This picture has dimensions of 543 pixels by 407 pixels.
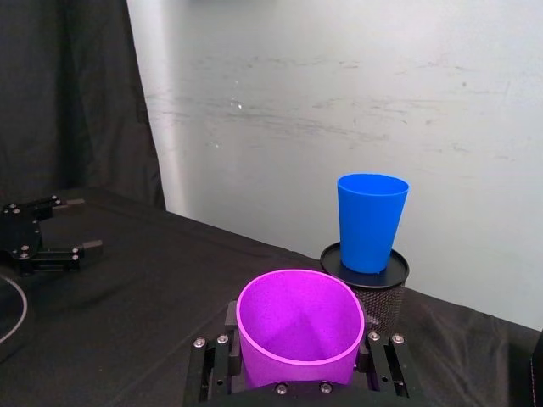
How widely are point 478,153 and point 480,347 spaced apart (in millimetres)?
389

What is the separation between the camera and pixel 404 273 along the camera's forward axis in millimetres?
310

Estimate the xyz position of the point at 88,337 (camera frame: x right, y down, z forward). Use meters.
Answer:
(-0.201, 0.148, 0.365)

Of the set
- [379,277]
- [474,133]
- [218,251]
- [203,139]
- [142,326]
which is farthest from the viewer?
[203,139]

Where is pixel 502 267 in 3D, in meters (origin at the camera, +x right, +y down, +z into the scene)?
(0.456, 0.125, 0.651)

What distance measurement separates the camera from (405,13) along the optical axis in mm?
599

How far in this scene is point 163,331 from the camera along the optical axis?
14.75 inches

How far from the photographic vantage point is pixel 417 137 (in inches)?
25.85

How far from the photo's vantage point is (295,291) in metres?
0.159

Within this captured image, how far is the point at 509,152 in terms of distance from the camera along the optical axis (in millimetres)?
583

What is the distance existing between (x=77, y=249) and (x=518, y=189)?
27.39 inches

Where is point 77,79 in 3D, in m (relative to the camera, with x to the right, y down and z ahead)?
(-0.468, -0.302, 0.801)

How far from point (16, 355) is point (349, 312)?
37.0 centimetres

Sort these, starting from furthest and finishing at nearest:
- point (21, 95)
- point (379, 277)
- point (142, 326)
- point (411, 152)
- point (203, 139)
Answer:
1. point (203, 139)
2. point (21, 95)
3. point (411, 152)
4. point (142, 326)
5. point (379, 277)

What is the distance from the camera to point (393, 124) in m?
0.673

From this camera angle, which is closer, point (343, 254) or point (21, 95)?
point (343, 254)

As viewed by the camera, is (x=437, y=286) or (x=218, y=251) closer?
(x=218, y=251)

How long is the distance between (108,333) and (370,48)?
0.650 meters

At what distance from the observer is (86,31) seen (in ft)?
2.593

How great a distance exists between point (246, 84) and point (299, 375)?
801mm

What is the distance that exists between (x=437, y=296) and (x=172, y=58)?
2.984 feet

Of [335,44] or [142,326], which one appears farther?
[335,44]

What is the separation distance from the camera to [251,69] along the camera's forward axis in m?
0.806
